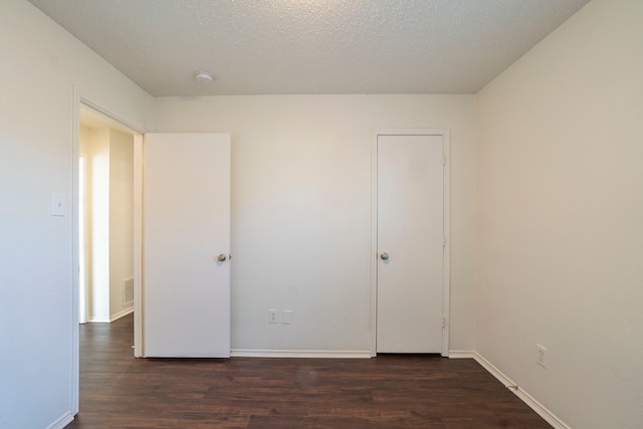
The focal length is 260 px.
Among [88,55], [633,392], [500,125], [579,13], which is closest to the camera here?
[633,392]

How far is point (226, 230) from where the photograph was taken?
2256 millimetres

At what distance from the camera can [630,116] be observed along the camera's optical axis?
120 centimetres

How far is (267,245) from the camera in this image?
237 centimetres

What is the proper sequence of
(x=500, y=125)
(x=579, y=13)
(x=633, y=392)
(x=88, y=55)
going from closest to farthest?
(x=633, y=392) → (x=579, y=13) → (x=88, y=55) → (x=500, y=125)

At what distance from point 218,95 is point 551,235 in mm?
2806

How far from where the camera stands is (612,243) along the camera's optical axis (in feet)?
4.14

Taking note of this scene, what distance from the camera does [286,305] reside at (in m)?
2.35

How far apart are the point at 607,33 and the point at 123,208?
15.0ft

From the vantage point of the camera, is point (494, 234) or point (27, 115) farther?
point (494, 234)

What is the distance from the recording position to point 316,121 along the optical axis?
7.75 ft

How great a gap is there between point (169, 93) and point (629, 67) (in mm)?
3109

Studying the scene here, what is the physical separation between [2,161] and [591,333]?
3120 millimetres

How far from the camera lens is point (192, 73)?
6.64 feet

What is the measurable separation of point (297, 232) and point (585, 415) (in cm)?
212

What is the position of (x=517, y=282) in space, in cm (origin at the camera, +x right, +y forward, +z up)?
(142, 184, -49)

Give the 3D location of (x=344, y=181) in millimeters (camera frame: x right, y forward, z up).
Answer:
(209, 2363, 306)

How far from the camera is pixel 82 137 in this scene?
3.08 m

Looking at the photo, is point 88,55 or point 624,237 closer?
point 624,237

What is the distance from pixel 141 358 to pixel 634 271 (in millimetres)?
3397

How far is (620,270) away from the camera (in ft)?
4.04

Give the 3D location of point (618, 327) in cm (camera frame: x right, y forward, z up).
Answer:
(144, 124, -55)
